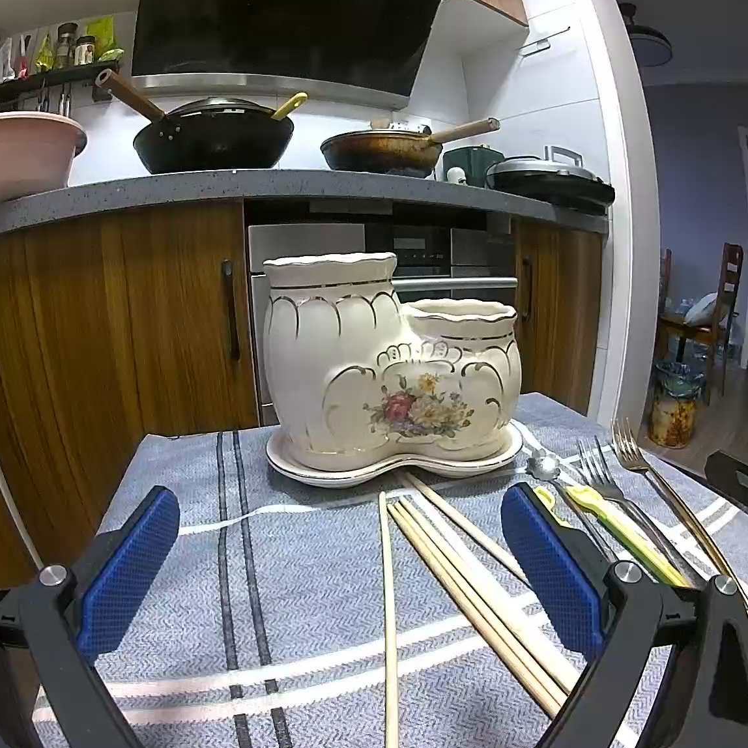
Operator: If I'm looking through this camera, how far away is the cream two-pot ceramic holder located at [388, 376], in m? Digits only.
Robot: 0.234
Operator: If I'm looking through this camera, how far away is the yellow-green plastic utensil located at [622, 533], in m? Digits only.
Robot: 0.184
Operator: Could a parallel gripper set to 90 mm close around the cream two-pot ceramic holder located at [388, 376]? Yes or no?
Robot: No
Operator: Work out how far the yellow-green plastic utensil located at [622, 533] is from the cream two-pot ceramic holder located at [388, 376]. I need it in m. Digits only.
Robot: 0.177
